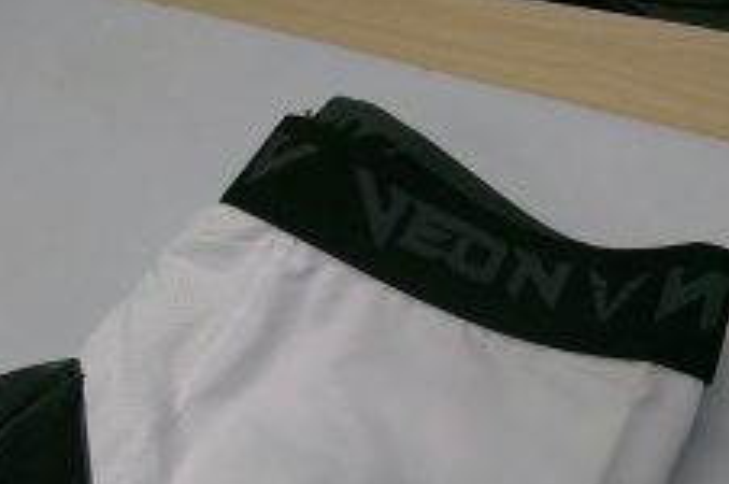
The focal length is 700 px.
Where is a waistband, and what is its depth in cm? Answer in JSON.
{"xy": [349, 182], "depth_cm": 20.9}
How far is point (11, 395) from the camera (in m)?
0.075
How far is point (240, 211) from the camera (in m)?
0.230
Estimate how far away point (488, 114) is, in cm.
28.4
